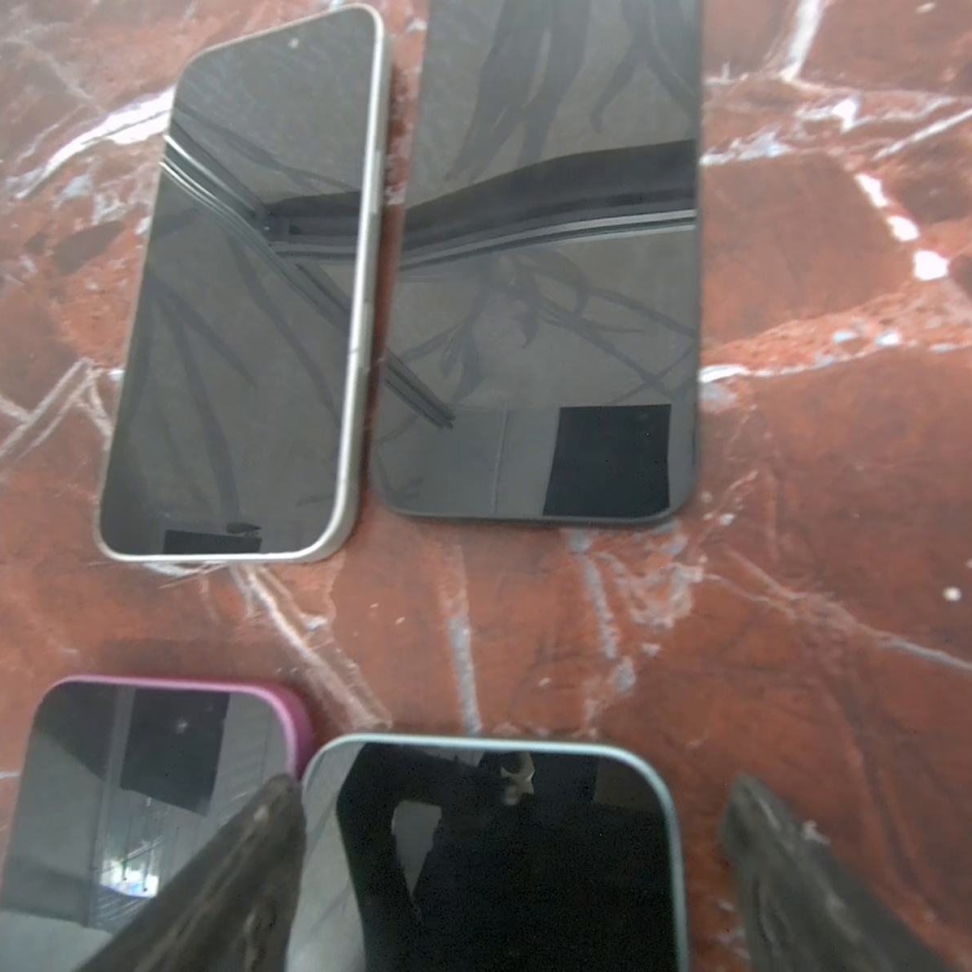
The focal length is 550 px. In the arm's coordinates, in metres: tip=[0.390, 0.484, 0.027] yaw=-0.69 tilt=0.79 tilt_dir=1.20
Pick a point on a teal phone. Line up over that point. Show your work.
Teal phone: pixel (489, 892)
Going straight down, the gripper lands at: (509, 795)
Gap right in the image ≈ -0.004 m
Gap up in the image ≈ -0.015 m
Image right, in the arm's axes = (cos(yaw), sin(yaw)) = (cos(-0.69), sin(-0.69)) = (0.771, -0.637)
Image up, in the arm's axes = (-sin(yaw), cos(yaw)) = (0.637, 0.771)
Move = gap right × image right + gap up × image up = -0.004 × (0.771, -0.637) + (-0.015) × (0.637, 0.771) = (-0.013, -0.009) m
Goal = tip + move = (0.390, 0.484) + (-0.013, -0.009) = (0.377, 0.475) m
Distance to move = √((-0.013)² + (-0.009)²) = 0.016 m
Already lined up (within 0.02 m)? 0.016 < 0.02, so yes
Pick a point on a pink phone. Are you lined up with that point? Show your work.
Pink phone: pixel (153, 758)
Going straight down, the gripper lands at: (509, 795)
Gap right in the image ≈ -0.079 m
Gap up in the image ≈ 0.003 m
Image right, in the arm's axes = (cos(yaw), sin(yaw)) = (cos(-0.69), sin(-0.69)) = (0.771, -0.637)
Image up, in the arm's axes = (-sin(yaw), cos(yaw)) = (0.637, 0.771)
Move = gap right × image right + gap up × image up = -0.079 × (0.771, -0.637) + 0.003 × (0.637, 0.771) = (-0.059, 0.053) m
Goal = tip + move = (0.390, 0.484) + (-0.059, 0.053) = (0.331, 0.537) m
Distance to move = √((-0.059)² + 0.053²) = 0.079 m
Lined up (within 0.02 m)? 0.079 ≥ 0.02, so no
